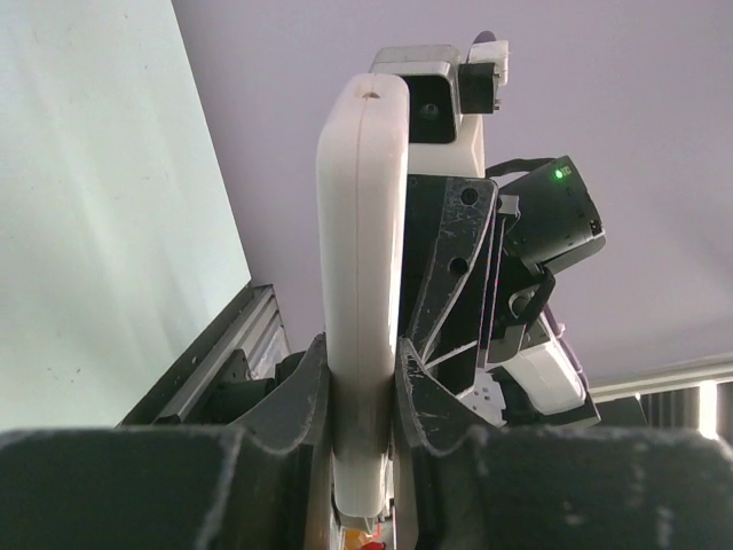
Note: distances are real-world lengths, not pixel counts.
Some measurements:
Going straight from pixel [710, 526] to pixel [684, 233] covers 82 centimeters.
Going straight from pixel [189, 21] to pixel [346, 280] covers 70 centimeters.
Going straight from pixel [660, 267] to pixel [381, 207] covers 78 centimeters.
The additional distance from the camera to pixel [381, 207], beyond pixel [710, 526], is 6 centimeters.
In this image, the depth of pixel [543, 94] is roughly 64 centimeters.
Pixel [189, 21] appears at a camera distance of 64 centimeters.
